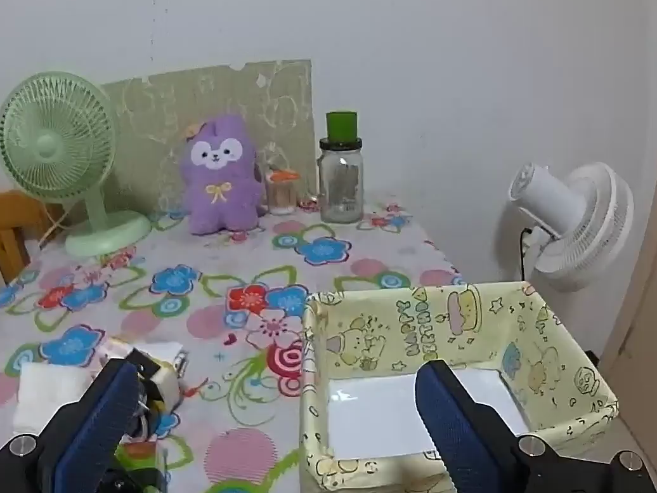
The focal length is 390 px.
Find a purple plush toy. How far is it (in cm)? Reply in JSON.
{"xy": [217, 162], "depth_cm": 65.0}
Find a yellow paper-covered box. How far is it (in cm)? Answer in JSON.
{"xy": [502, 326], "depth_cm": 29.6}
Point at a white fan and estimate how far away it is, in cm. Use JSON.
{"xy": [583, 214], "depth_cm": 58.9}
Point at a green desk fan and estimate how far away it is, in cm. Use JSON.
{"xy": [55, 137], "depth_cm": 49.2}
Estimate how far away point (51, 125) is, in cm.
48.5
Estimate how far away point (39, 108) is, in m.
0.473
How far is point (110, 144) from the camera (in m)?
0.540
